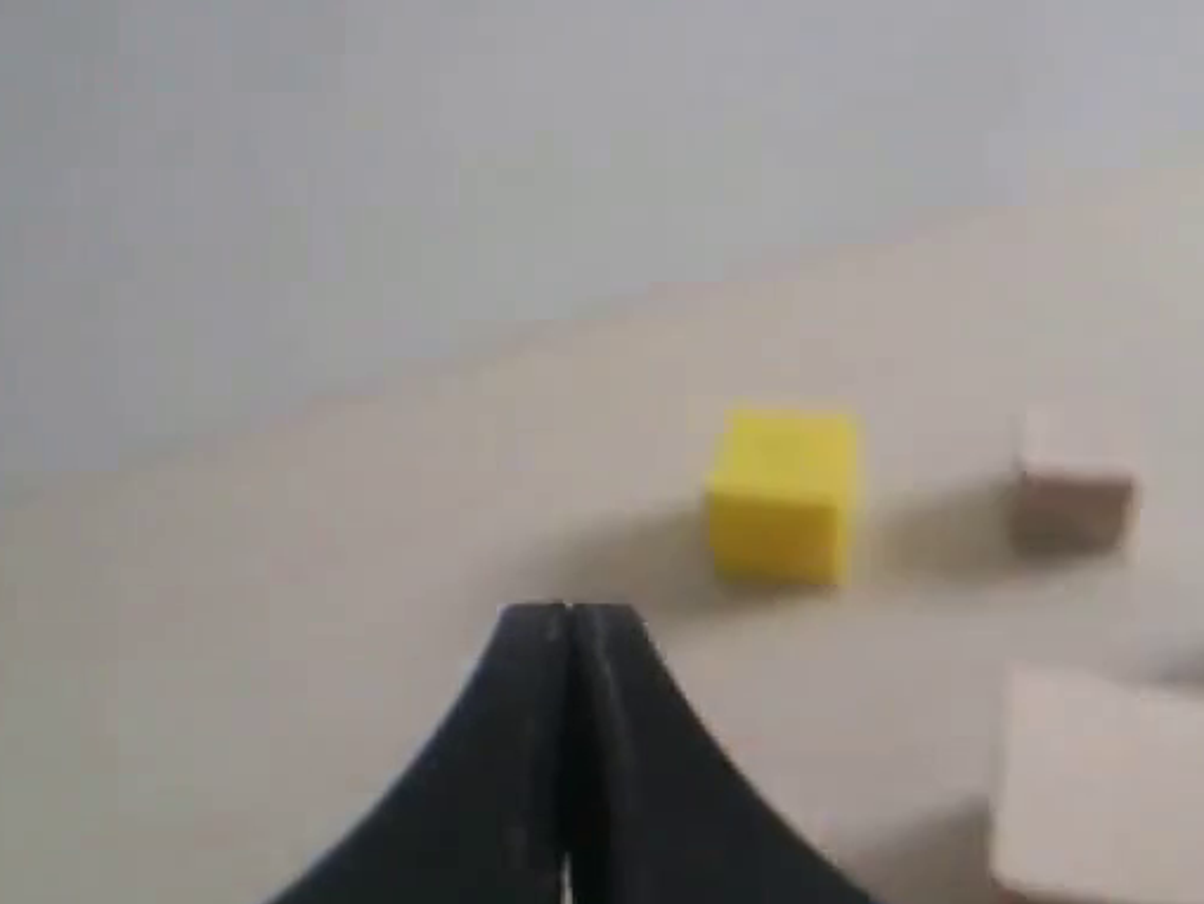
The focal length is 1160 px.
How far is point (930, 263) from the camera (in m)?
0.70
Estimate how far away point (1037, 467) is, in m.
0.51
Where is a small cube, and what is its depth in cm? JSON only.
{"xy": [1148, 864], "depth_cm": 33.1}
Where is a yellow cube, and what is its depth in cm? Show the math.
Location: (779, 493)
Edges: (775, 578), (787, 413)
Apparent span = sqrt((787 - 775)^2 + (578 - 413)^2) = 165 px
Physical span ≈ 7.5 cm
Distance from the camera = focal length * physical span / apparent span = 1160 * 7.5 / 165 = 52.7 cm
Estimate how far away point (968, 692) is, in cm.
46.7
